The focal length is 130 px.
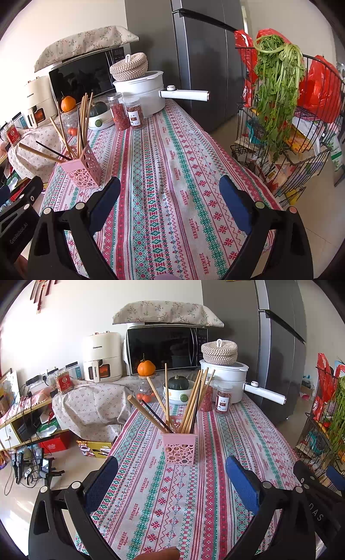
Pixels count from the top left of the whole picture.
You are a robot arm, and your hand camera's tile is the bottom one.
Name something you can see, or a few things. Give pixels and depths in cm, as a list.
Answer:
- pink perforated utensil holder [179,449]: 29.2 cm
- green squash [178,383]: 56.3 cm
- patterned tablecloth [150,495]: 25.0 cm
- microwave [166,347]: 62.2 cm

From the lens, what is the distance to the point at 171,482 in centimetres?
27.9

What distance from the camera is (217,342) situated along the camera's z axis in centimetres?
50.5

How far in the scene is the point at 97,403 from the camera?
0.622 meters

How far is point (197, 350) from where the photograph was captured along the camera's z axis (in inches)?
26.58

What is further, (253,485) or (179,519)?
(179,519)

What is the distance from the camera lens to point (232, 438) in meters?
0.393

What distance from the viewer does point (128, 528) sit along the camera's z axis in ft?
0.586

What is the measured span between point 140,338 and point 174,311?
22.7 cm

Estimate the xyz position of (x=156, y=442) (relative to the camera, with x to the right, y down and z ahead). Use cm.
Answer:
(-4.8, 6.8, 39.6)

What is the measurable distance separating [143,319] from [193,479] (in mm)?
661

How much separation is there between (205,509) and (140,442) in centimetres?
26.8

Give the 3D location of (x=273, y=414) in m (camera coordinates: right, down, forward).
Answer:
(0.724, -0.046, 0.754)

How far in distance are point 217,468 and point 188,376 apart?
612 mm

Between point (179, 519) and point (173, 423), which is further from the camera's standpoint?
point (173, 423)

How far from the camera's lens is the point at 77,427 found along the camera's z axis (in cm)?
62.7

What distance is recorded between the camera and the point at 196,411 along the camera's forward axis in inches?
11.50

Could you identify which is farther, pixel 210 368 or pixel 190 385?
pixel 190 385
